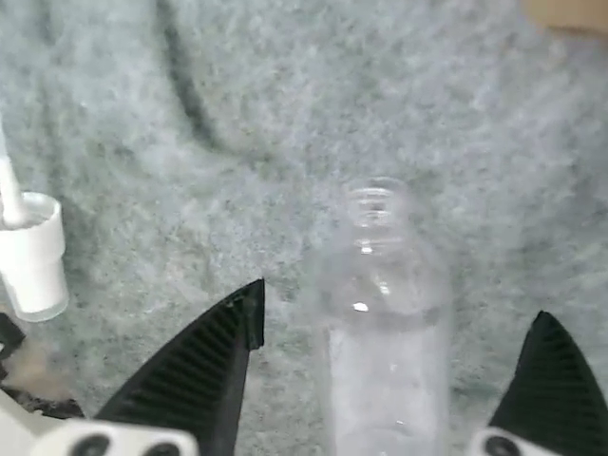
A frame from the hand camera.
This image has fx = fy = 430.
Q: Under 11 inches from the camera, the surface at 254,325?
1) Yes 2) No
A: 1
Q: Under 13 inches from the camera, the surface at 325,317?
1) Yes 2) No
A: 1
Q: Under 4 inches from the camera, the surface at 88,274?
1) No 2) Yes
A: 1
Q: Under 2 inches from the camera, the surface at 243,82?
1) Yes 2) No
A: 2
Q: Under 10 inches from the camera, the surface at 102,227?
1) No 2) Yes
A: 2
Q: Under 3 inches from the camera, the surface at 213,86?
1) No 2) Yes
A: 1
